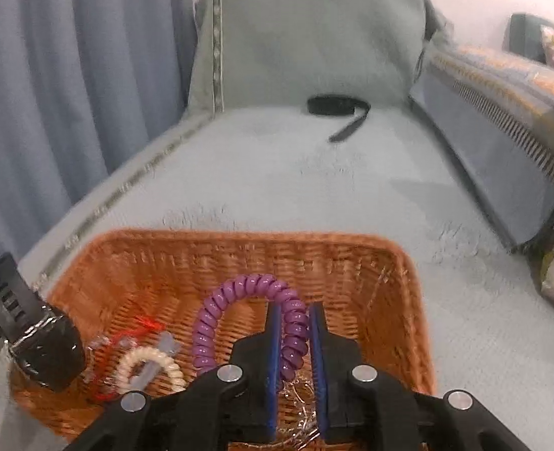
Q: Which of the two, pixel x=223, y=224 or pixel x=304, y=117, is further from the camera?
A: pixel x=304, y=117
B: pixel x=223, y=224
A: A: pixel x=304, y=117
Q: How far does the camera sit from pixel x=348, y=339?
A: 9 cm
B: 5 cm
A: A: 9 cm
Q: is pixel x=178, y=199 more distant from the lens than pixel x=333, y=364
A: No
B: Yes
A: B: Yes
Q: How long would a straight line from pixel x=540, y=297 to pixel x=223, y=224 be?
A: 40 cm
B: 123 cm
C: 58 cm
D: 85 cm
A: A: 40 cm
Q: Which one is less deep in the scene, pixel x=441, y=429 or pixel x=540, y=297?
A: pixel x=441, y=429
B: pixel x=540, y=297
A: A: pixel x=441, y=429
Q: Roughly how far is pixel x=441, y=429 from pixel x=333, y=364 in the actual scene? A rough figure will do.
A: 4 cm.
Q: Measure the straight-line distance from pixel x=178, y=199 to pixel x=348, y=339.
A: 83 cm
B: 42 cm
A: B: 42 cm
